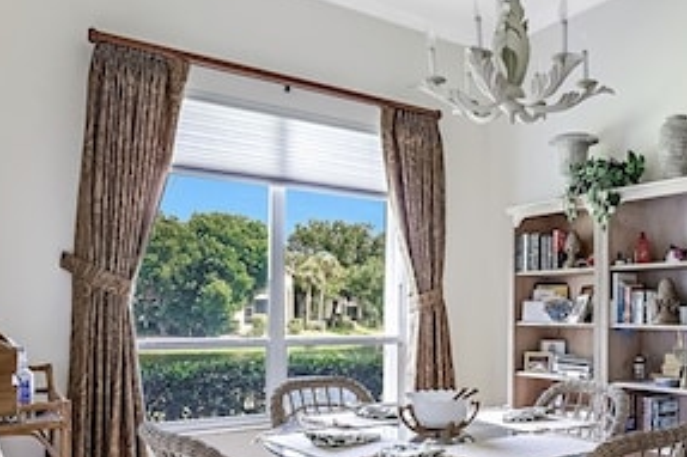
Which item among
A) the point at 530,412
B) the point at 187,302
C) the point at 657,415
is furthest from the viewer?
the point at 187,302

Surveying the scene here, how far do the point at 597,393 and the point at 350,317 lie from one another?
6.35 ft

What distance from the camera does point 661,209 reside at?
3945mm

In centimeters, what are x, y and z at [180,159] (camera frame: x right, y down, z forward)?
(-88, -37, 422)

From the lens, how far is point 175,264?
4211 mm

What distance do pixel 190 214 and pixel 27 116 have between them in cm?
91

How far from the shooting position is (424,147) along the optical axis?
4.82 m

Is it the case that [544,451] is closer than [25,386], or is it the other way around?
[544,451]

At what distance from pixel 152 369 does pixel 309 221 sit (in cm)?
131

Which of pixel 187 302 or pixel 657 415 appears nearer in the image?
pixel 657 415

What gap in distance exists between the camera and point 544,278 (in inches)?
181

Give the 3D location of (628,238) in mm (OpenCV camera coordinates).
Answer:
(1725, 54, 3944)

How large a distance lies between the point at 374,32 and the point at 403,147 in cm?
78

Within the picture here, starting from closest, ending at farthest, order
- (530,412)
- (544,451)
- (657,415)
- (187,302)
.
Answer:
(544,451) < (530,412) < (657,415) < (187,302)

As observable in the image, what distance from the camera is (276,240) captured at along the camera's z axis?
4461 millimetres

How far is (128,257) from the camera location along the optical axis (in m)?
3.89

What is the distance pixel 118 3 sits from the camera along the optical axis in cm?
413

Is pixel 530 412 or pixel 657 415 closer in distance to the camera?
pixel 530 412

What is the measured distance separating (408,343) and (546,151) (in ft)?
5.43

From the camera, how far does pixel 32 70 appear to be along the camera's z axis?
3.91m

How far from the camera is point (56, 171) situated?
391 cm

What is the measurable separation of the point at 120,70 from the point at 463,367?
2.86 m

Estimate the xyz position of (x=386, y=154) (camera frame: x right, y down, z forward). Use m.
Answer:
(0.32, -0.48, 4.72)
